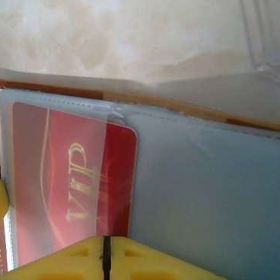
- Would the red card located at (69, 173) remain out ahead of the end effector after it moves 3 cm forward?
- No
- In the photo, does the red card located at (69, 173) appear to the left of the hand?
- Yes
